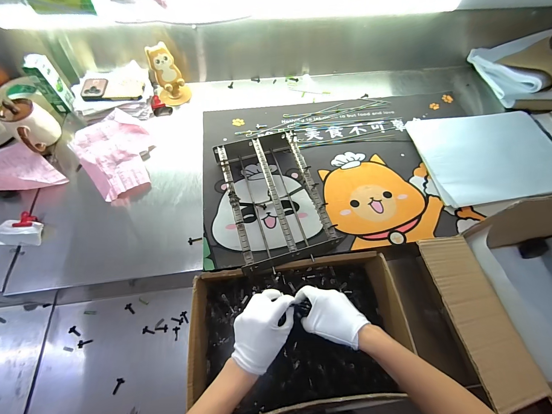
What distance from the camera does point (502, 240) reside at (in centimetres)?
73.5

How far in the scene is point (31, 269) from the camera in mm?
541

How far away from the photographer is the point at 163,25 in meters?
0.659

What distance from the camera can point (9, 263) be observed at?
1.715 feet

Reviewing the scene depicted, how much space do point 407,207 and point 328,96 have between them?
0.412 meters

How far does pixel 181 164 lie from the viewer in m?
0.640

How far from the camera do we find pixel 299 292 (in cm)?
43.3

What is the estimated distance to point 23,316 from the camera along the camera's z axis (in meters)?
0.586

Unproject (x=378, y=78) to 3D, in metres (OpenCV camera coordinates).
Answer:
(0.340, -0.427, 0.810)

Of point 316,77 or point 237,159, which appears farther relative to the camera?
point 316,77

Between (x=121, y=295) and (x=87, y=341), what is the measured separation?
0.375 feet

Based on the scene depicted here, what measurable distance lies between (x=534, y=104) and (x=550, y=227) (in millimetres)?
380

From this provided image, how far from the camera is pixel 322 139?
679 mm

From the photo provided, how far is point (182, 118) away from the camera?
2.411 feet

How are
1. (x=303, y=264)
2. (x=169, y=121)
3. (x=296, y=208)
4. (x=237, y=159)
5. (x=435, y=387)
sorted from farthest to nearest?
(x=169, y=121) → (x=237, y=159) → (x=296, y=208) → (x=303, y=264) → (x=435, y=387)

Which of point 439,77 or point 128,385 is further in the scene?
point 439,77

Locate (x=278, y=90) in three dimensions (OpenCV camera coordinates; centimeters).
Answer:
(0.8, -36.7, 77.4)

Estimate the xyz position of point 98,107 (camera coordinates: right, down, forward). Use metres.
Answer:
(-0.474, -0.266, 0.655)

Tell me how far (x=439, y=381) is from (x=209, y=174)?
0.576 meters

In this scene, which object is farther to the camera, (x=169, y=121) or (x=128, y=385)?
(x=169, y=121)

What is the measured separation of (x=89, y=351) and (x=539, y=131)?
128.0 cm

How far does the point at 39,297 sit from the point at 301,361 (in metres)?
0.647

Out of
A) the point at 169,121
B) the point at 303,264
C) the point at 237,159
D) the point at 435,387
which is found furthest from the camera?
the point at 169,121
